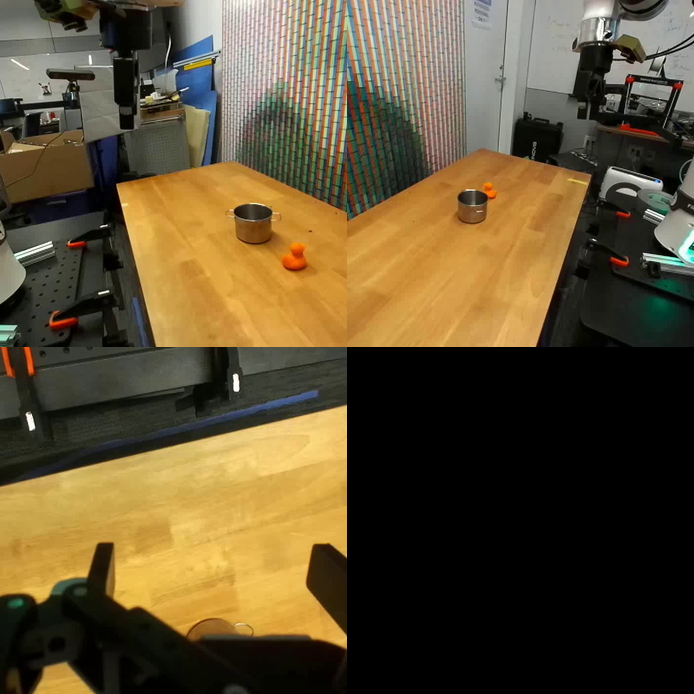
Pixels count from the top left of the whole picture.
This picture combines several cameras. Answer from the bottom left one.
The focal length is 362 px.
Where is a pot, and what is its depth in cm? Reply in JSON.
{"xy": [212, 626], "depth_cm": 54.3}
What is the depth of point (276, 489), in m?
0.525
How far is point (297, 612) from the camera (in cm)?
56.9
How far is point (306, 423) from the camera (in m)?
0.515
